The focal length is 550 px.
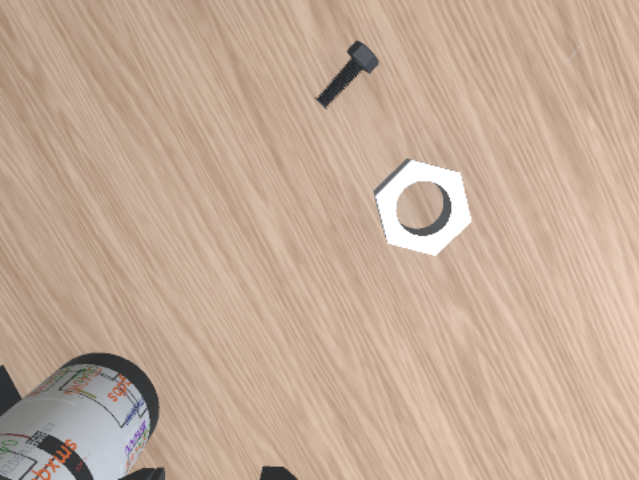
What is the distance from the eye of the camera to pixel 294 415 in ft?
0.950

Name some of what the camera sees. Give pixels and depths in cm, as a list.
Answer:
- nut (441,226): 25.2 cm
- bolt (349,72): 24.8 cm

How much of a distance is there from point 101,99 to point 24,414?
14.2cm

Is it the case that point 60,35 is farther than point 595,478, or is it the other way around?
point 595,478

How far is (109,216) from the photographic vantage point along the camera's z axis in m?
0.274

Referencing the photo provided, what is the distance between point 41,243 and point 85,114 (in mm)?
68

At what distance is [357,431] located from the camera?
0.290 metres

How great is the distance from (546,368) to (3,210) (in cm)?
28.2

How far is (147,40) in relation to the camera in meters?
0.258

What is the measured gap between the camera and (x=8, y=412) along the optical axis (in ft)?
0.761

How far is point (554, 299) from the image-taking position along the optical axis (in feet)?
0.894

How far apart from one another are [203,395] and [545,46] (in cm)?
23.8

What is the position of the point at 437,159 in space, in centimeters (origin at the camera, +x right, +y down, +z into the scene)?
(5.6, -3.8, 26.2)

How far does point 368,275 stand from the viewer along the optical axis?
27.4 centimetres

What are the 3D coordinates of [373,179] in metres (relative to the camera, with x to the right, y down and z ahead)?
(0.026, -0.029, 0.265)

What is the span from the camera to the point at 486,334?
27.7cm
